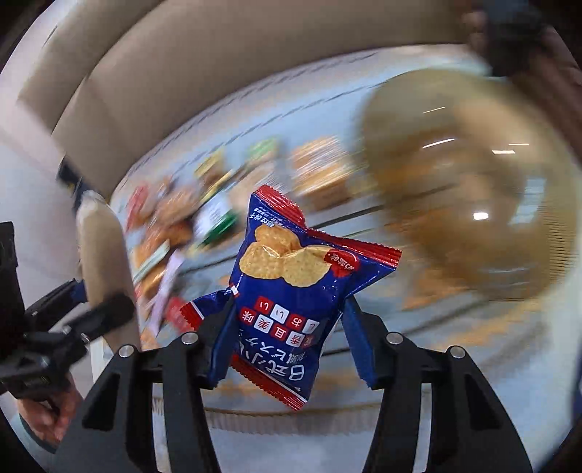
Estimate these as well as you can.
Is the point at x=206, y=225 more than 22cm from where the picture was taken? Yep.
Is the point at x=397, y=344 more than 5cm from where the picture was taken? Yep.
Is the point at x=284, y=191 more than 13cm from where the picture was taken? Yep.
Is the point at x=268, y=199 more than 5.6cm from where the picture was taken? Yep.
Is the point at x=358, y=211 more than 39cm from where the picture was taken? Nope.
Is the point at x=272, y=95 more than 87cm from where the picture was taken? Nope.
